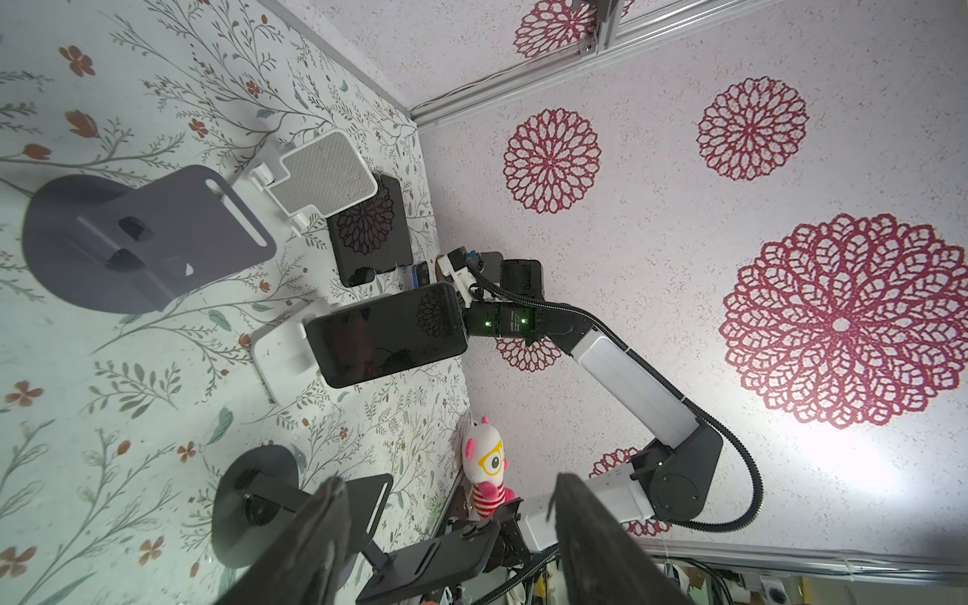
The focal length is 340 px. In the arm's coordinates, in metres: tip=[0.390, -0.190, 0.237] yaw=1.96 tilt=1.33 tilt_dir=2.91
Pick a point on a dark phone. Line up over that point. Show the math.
Dark phone: pixel (398, 333)
Where the gripper would land: (34, 487)
Offset right in the image ~ 0.162 m
Offset up in the image ~ 0.118 m
Image right, in the arm's axes = (cos(yaw), sin(yaw)) = (cos(1.96), sin(1.96)) = (-0.379, 0.925)
Image up, in the arm's axes = (-sin(yaw), cos(yaw)) = (-0.925, -0.379)
Move = offset right * image right + offset up * image up = 0.162 * (-0.379, 0.925) + 0.118 * (-0.925, -0.379) = (-0.171, 0.105) m
New position = tip + move = (0.390, -0.190) + (-0.171, 0.105) = (0.219, -0.085) m
Length of the move = sqrt((-0.171)**2 + 0.105**2) = 0.201 m
Lined up already (within 0.02 m)? 0.201 >= 0.02, so no
